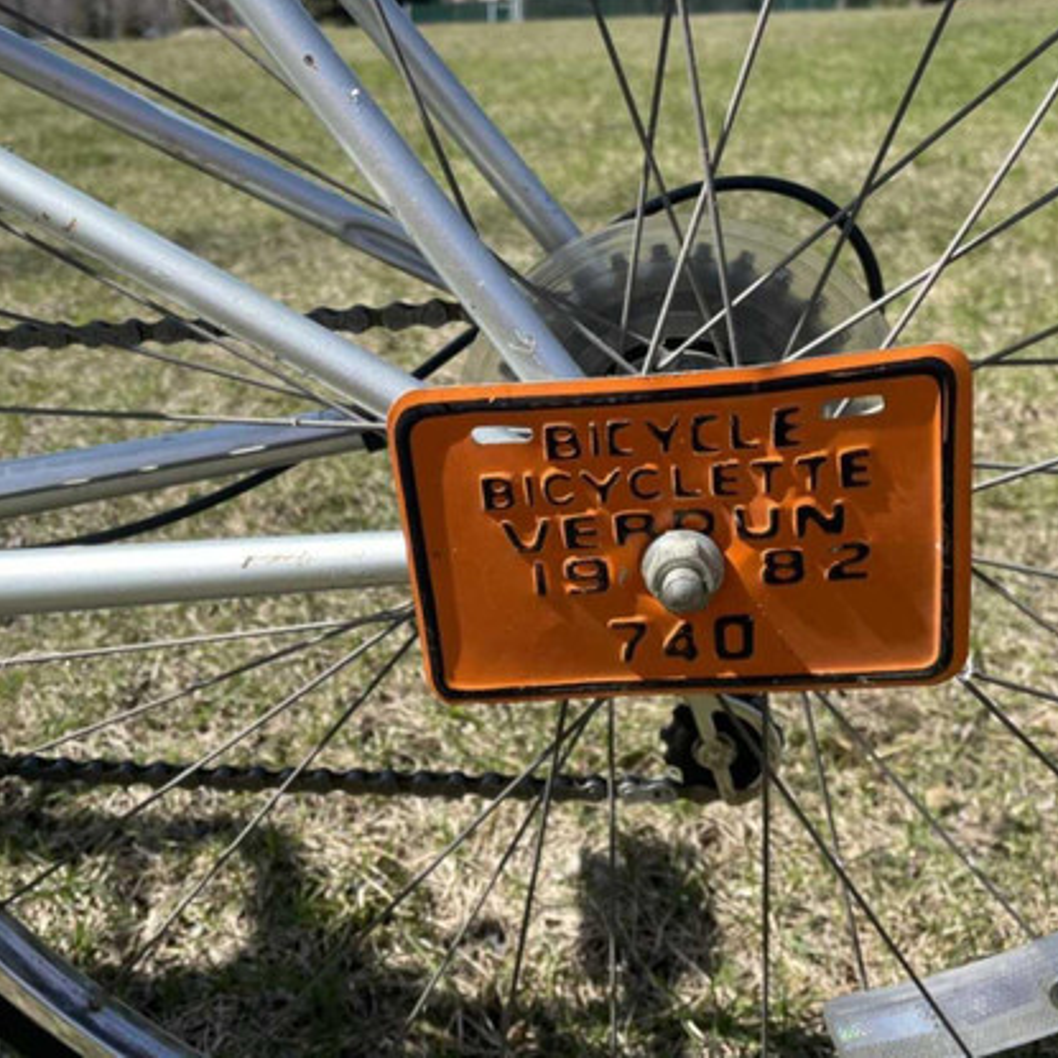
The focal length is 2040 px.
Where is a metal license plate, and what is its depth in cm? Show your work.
Position in the image: (717, 472)
Edge pixels: (411, 544), (967, 508)
Span in the image = sqrt((967 - 411)^2 + (544 - 508)^2) = 557 px
Real span: about 14.4 cm
Distance = focal length * real span / span in the image = 2040 * 14.4 / 557 = 52.7 cm
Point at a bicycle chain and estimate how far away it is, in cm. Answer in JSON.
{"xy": [62, 330], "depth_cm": 62.3}
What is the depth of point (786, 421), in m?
0.519
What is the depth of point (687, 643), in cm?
53.8
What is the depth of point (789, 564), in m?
0.530
